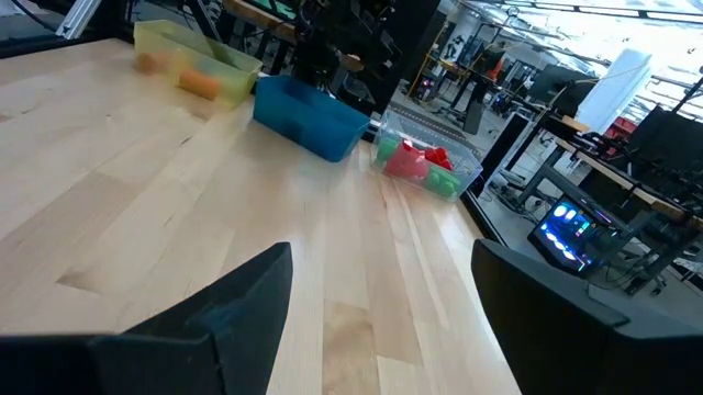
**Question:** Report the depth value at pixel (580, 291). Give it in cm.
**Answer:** 7.0

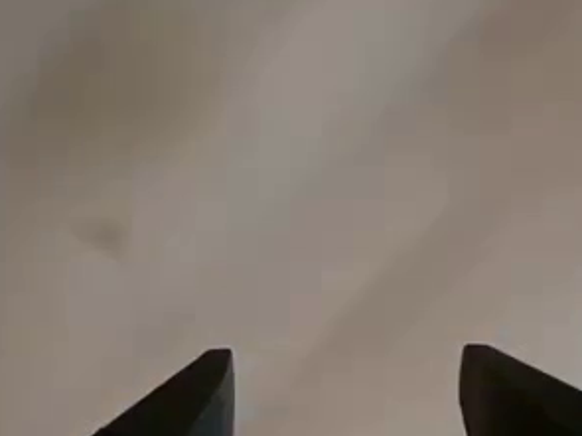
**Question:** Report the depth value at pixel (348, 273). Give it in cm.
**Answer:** 25.3

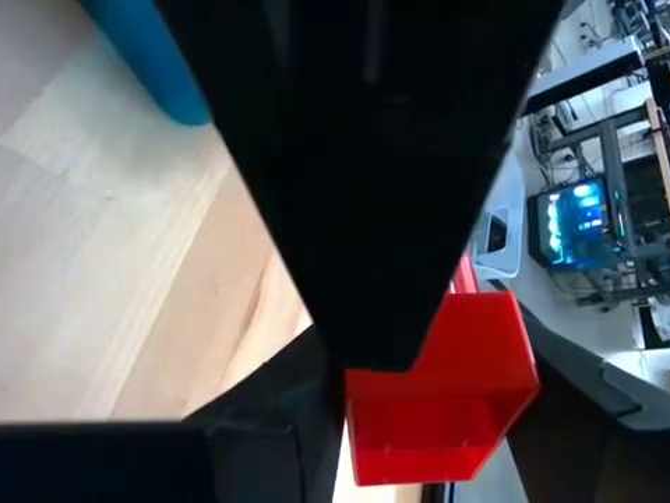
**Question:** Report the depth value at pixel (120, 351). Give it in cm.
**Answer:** 21.8

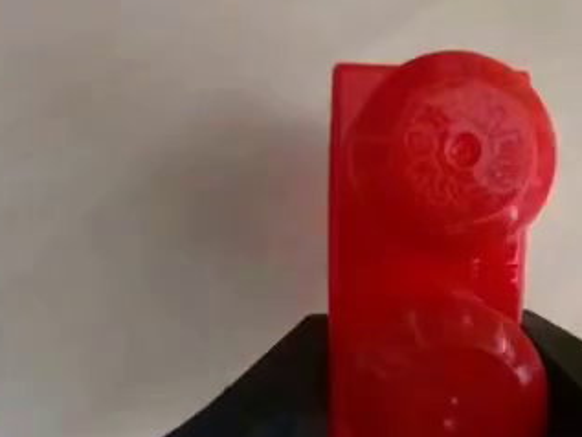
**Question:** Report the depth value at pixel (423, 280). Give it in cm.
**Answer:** 8.2

